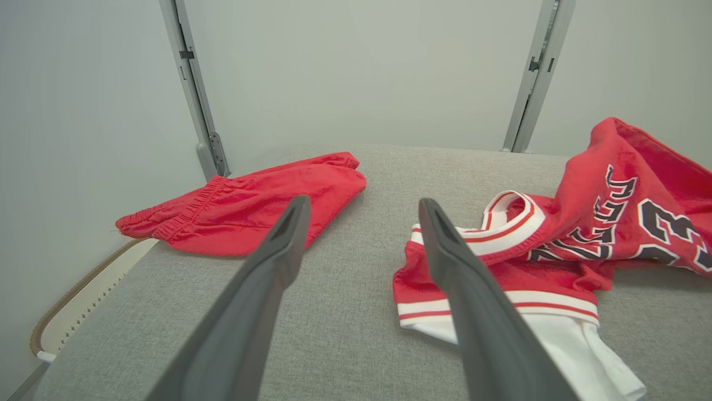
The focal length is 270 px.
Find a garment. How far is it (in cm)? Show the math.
Pixel: (216, 221)
Edges: (131, 236), (359, 192)
Span in pixels = √((359 - 131)² + (236 - 192)²) = 232 px
Real span ≈ 27.6 cm
Depth = focal length · real span / span in pixels = 270 · 27.6 / 232 = 32.1 cm
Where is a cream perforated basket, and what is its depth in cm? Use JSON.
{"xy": [60, 322], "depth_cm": 41.9}
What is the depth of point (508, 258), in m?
0.212
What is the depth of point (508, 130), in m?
0.818
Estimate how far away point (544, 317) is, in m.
0.199
